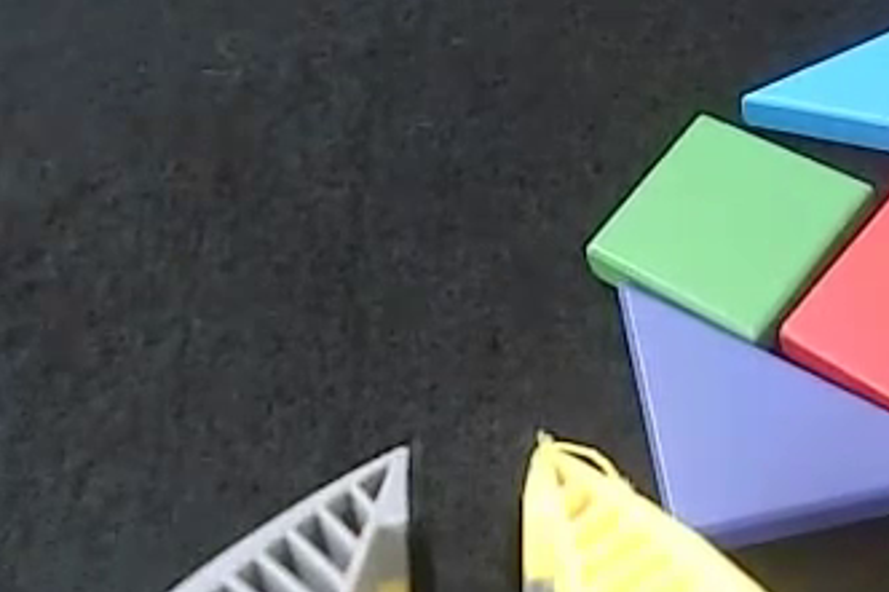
**Given a 0.08 m finger opening, is the green square narrow enough? (Y/N)**
Y

**Determine whether the green square must move left or right to become horizontally centred in the image.**
left

**Pick the small blue triangle as your reference: is the green square to the left or to the right in the frame?**
left

**Assuming the green square stays put, should the small blue triangle be carried down or up in the picture to reach it?**
down

